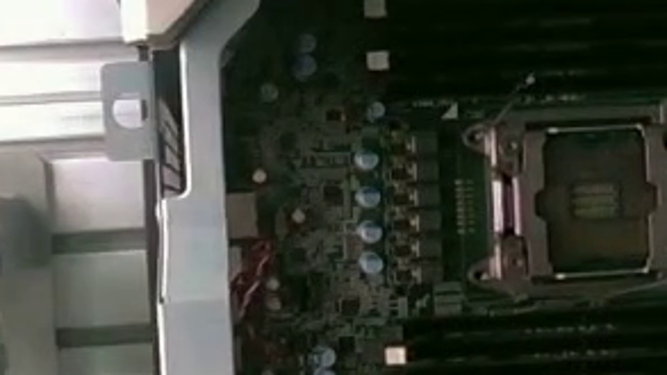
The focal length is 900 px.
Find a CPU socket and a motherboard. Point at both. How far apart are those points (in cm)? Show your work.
CPU socket: at (593, 185), depth ≈ 36.0 cm
Motherboard: at (583, 260), depth ≈ 36.1 cm
Gap in the image plane ≈ 3.0 cm
Depth gap = 36.1 - 36.0 = 0.1 cm
Distance = √(gap in the image plane² + depth gap²) = √(3.0² + 0.1²) = 3.0 cm
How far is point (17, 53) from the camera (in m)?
0.371
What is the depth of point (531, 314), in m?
0.360
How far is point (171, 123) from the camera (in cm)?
22.5
